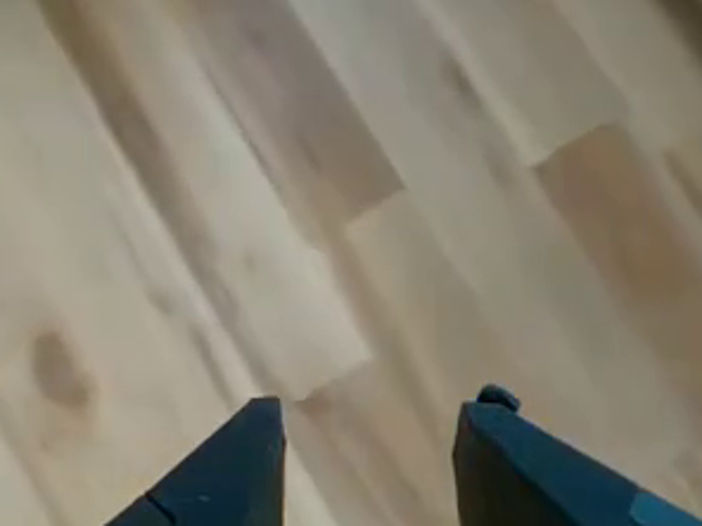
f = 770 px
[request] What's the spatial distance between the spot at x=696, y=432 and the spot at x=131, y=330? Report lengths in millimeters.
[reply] Roughly 212 mm in a straight line.
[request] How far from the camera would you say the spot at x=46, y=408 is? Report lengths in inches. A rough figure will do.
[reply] The spot at x=46, y=408 sits about 11 in away.
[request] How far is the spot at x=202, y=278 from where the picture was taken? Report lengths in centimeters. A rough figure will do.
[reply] The camera is 29 cm from the spot at x=202, y=278.
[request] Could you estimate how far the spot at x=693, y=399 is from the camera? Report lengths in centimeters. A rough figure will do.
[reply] I'd say 29 cm.
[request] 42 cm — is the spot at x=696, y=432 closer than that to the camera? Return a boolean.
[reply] True
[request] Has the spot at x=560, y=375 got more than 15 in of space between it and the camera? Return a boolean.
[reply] False
